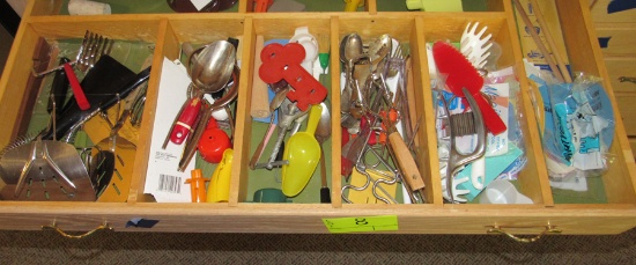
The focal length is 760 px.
Prompt: Quick check: how far is point (x=381, y=76) from the yellow plastic scoop at (x=301, y=156)? (Unit: centimetres) Round it. Leave out the unit.
Response: 19

Prompt: Quick check: how far is the metal spoon at (x=208, y=80) from point (x=115, y=49)? (Unit: centimetres) Round it. Leave out the unit.
Response: 20

Prompt: Quick check: how far is point (x=502, y=37) from point (x=63, y=174)? (Unit: centimetres) Round it. Leave out the unit.
Response: 71

Prompt: Could you check if the yellow plastic scoop at (x=301, y=156) is closer to the camera than 250 cm? Write 1 for yes and 0 for no.
Response: 1

Prompt: I want to know how far the metal spoon at (x=208, y=80) is from the camera. (Unit: centimetres) Round it. Leave out the unit.
Response: 120

Prompt: What's the camera's distance to point (x=63, y=174)? (Unit: centimetres) Round it. Leave out the unit.
Response: 112

